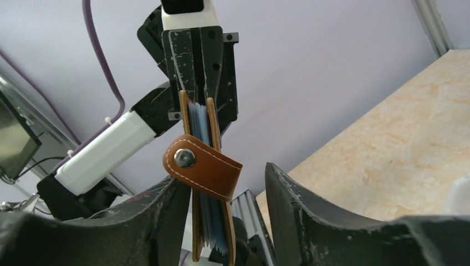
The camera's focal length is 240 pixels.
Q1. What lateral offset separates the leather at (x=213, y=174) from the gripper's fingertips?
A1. 0.7 centimeters to the left

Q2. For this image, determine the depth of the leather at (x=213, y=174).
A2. around 11.9 centimeters

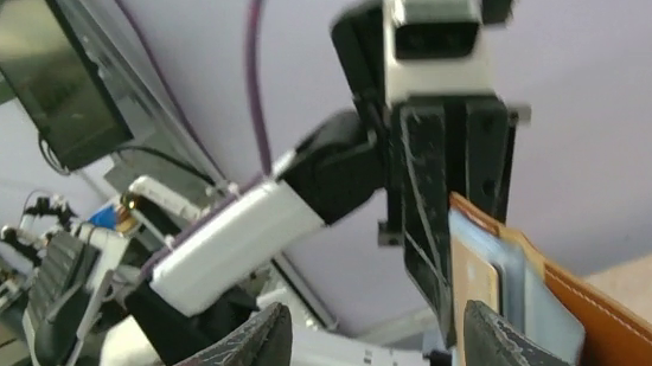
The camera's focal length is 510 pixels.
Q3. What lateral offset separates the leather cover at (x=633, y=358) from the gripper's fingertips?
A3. 6.9 centimeters to the right

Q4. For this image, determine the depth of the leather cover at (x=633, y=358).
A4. around 13.7 centimeters

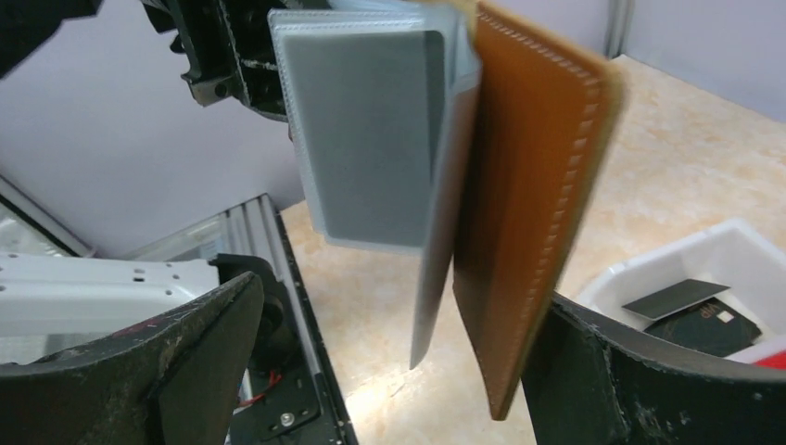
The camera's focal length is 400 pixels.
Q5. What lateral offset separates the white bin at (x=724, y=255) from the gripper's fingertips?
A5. 34.4 centimeters to the right

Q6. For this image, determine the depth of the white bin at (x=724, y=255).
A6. around 40.6 centimeters

